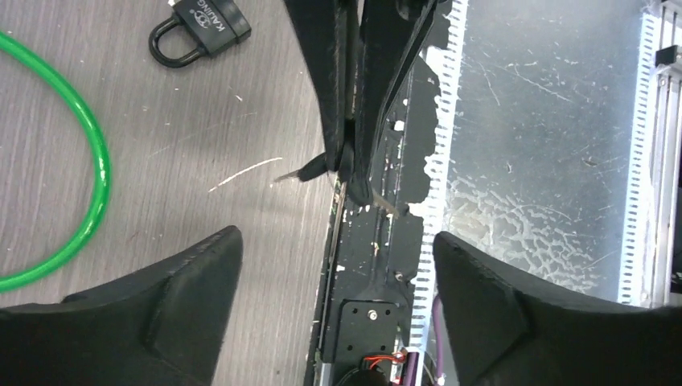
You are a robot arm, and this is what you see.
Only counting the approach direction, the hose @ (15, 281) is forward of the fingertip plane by 43 millimetres.
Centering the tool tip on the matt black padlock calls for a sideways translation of 115 millimetres left.
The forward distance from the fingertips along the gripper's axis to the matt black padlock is 243 millimetres.
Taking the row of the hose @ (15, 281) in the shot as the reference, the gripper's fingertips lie above it.
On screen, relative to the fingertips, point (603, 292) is lower.
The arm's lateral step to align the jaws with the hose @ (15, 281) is 261 millimetres left.
